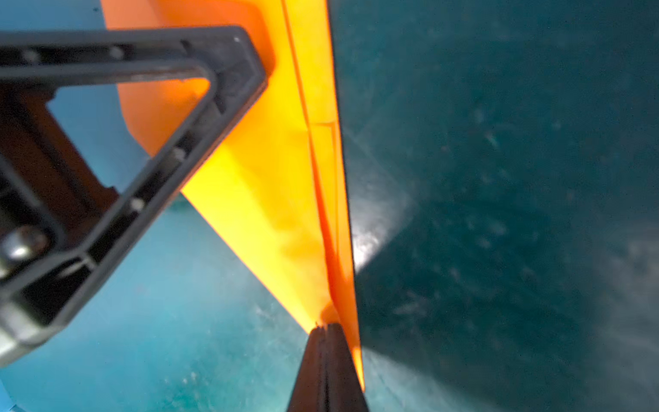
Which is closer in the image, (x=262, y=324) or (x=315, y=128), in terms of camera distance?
(x=315, y=128)

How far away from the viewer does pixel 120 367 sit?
0.688 feet

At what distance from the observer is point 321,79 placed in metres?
0.076

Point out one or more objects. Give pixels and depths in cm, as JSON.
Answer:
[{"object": "paper", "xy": [283, 171], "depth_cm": 9.0}]

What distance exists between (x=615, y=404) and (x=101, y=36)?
0.464 ft

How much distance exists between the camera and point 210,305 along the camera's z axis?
13.5 centimetres

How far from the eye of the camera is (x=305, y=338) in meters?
0.113

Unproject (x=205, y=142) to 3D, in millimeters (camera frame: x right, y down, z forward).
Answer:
(-32, -16, 72)

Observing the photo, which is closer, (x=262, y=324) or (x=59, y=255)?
(x=59, y=255)

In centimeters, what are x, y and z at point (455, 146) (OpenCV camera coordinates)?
(3.0, -1.3, 6.8)

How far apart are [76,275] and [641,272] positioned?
12.1 centimetres

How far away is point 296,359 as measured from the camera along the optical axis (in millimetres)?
119

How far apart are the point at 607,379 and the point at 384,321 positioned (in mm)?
52

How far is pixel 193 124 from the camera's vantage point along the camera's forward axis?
0.238ft

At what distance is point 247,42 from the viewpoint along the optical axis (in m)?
0.072

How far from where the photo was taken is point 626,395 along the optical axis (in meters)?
0.071

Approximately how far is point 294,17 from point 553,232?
7.9 cm

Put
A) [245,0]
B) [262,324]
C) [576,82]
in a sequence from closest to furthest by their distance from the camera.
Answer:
[576,82]
[245,0]
[262,324]
